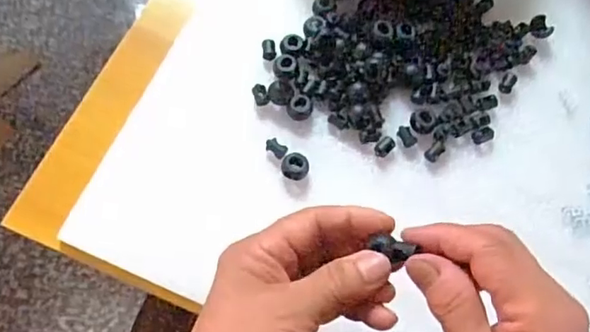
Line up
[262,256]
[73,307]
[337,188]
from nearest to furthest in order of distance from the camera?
[262,256] → [337,188] → [73,307]

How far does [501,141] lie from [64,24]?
0.900 meters

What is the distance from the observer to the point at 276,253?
277 millimetres

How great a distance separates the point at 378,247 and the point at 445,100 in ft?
0.524

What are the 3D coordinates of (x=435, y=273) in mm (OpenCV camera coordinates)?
(65, 50, 262)

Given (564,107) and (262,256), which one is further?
(564,107)

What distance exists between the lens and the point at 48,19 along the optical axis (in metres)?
1.047

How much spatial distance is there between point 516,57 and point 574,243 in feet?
0.456

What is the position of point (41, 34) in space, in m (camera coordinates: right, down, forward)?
(-0.465, -0.241, 1.037)

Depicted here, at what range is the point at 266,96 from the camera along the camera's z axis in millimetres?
394

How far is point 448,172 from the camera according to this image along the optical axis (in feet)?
1.264

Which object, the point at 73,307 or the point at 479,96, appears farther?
the point at 73,307

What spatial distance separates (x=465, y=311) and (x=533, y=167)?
0.565ft

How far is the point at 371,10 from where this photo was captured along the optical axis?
0.408 metres

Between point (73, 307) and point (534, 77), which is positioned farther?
point (73, 307)

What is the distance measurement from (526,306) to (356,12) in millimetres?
245

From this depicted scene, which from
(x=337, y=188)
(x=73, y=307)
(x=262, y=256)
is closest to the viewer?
(x=262, y=256)

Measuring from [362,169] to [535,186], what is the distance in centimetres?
11.8

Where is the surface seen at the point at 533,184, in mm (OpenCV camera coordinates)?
(162, 12, 384)

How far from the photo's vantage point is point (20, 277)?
2.720ft

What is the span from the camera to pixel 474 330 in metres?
0.250

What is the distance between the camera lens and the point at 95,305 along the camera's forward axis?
0.818 meters

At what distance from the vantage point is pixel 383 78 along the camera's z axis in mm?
394
